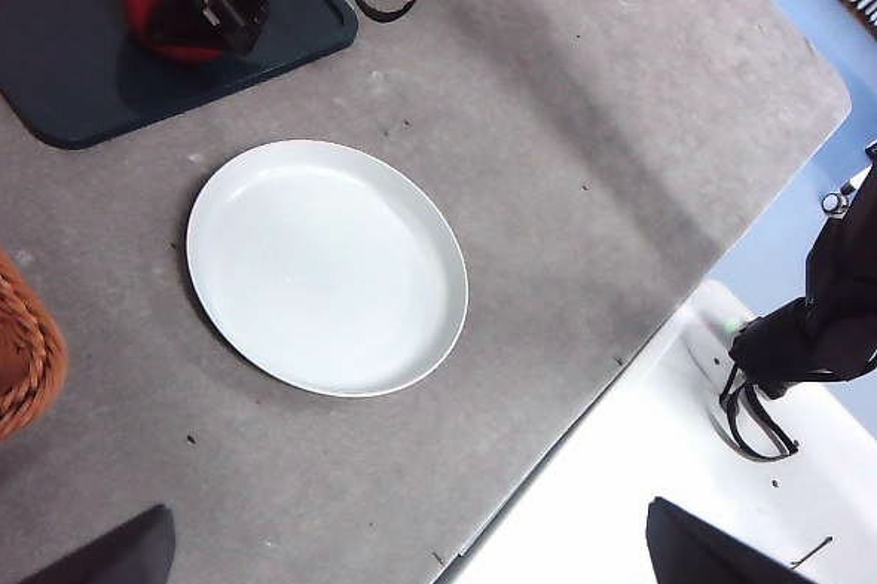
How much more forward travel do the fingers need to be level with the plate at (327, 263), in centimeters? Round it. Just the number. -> 34
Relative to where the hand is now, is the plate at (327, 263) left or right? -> left
